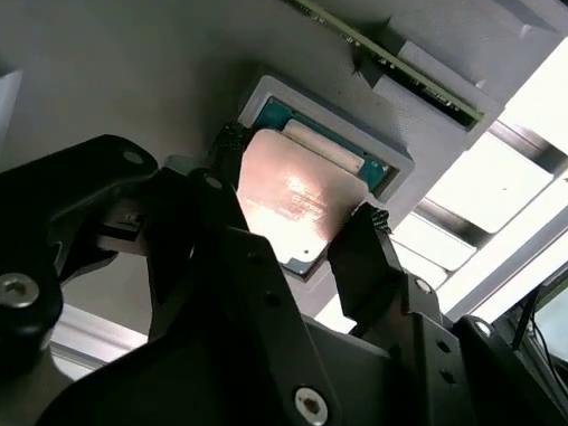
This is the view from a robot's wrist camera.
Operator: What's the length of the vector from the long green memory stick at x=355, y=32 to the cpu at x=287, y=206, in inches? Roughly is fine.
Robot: I'd say 2 inches.
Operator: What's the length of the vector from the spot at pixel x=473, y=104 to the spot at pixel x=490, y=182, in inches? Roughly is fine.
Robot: I'd say 2 inches.
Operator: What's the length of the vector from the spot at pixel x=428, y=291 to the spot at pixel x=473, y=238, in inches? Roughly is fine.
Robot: I'd say 3 inches.
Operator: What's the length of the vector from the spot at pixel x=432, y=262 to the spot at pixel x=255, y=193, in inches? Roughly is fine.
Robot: I'd say 4 inches.
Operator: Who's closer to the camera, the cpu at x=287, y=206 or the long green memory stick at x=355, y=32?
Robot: That's the long green memory stick.
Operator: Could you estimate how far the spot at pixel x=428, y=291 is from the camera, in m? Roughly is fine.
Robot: Somewhere near 0.12 meters.
